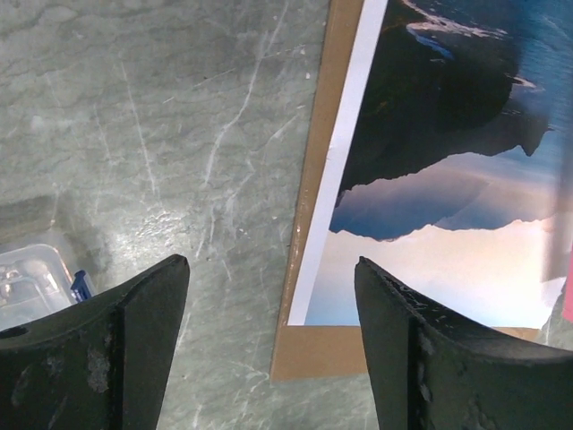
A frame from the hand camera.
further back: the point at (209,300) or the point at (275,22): the point at (209,300)
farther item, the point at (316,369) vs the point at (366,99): the point at (316,369)
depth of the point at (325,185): 11.6 inches
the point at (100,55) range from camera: 9.0 inches
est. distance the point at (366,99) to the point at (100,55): 6.9 inches
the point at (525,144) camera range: 13.0 inches
